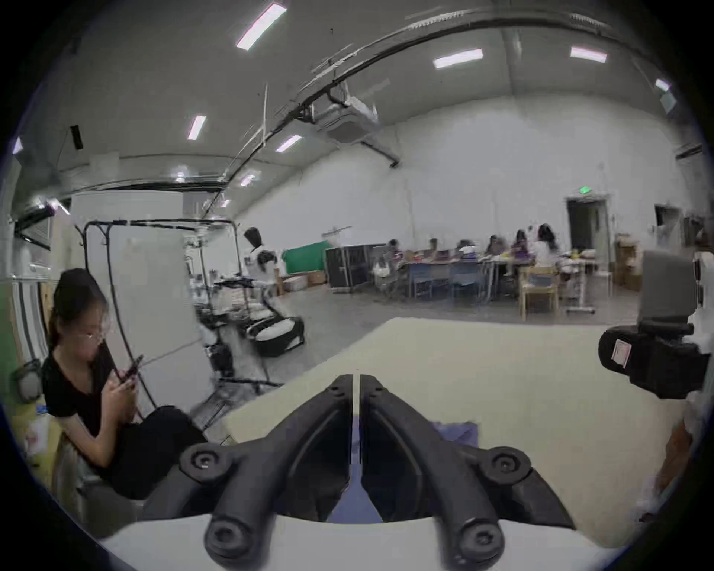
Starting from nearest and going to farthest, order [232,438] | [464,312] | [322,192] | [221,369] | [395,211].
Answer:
1. [232,438]
2. [221,369]
3. [464,312]
4. [395,211]
5. [322,192]

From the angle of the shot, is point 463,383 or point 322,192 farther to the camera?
point 322,192

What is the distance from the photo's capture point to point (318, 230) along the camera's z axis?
8.864m

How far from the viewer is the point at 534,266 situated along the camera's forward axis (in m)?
2.166

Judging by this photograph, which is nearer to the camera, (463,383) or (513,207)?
(463,383)

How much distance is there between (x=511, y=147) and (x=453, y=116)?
1981 mm

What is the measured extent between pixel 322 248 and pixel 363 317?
18.932 ft

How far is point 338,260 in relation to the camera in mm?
5663

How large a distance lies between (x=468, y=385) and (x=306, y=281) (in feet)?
25.385

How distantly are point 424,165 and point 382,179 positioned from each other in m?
1.542

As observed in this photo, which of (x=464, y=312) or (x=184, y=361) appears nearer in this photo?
(x=184, y=361)

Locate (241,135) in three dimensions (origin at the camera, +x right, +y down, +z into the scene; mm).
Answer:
(-3587, -4690, 4829)

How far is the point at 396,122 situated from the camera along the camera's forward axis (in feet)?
18.590

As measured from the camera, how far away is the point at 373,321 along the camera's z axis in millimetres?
3328

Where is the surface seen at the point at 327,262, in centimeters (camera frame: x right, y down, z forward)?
(-83.1, -68.5, 588.3)

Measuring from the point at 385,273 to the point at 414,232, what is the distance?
3.032 m

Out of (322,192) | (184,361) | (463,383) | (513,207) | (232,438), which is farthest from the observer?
(322,192)

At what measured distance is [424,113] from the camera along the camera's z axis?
5.073m

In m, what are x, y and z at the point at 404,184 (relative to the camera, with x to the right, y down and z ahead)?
(1.494, -3.280, 6.159)

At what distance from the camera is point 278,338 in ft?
7.524

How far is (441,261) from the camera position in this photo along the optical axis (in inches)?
153.17

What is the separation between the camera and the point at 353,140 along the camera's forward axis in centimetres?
343.9

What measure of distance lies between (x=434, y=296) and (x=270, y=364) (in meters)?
3.411
